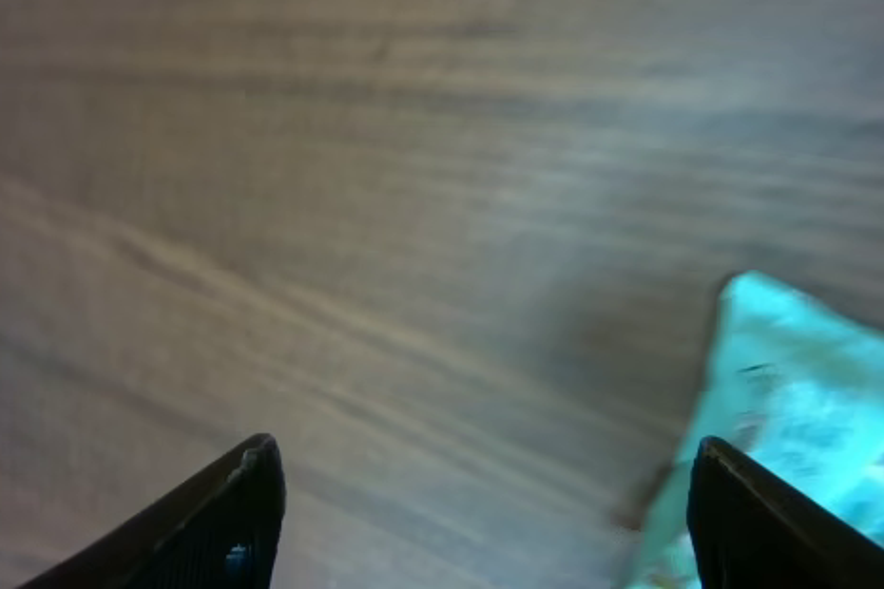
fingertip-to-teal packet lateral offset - 103 millimeters to the right
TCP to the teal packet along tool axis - 76 millimeters
